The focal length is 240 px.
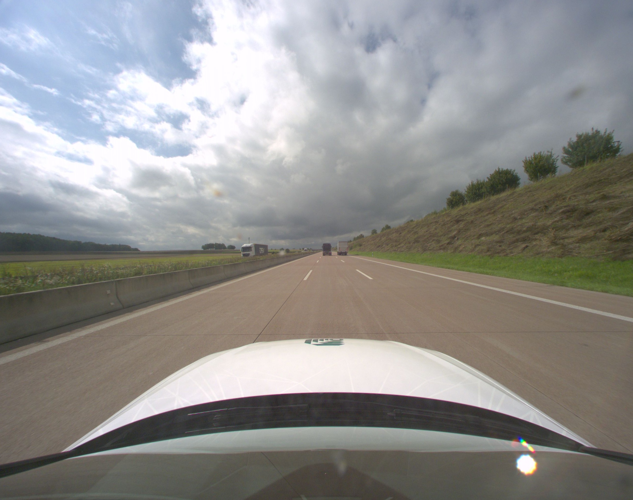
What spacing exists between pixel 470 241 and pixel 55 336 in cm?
3066

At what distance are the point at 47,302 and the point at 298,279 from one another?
350 inches

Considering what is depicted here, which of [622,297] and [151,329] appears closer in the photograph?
[151,329]

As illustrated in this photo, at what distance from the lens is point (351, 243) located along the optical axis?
66.1m

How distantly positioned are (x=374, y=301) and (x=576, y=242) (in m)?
16.0

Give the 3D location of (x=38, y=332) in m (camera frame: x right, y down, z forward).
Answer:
(-5.53, 1.62, 4.65)

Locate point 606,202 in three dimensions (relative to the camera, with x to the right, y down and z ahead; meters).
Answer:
(19.50, -3.09, 16.18)

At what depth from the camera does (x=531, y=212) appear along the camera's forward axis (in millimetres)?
22505

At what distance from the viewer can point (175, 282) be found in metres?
9.29

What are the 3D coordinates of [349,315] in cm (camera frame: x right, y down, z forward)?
(64, 152, 543)

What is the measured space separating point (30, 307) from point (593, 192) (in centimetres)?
3086

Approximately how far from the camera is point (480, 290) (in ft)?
27.4

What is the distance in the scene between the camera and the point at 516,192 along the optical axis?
103 ft

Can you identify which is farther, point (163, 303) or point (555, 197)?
point (555, 197)

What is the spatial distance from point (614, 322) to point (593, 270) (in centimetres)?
1011

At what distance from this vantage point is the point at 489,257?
1977 cm

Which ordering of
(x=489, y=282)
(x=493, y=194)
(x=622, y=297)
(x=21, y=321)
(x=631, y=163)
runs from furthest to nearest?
(x=493, y=194) > (x=631, y=163) > (x=489, y=282) > (x=622, y=297) > (x=21, y=321)

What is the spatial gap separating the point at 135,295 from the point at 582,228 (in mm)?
24200

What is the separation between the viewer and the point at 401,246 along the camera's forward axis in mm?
49205

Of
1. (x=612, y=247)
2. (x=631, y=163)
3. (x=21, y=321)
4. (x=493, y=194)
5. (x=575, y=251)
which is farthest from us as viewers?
(x=493, y=194)

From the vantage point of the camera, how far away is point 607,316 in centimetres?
509

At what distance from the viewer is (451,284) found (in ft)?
32.8

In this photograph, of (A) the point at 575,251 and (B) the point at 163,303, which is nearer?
(B) the point at 163,303
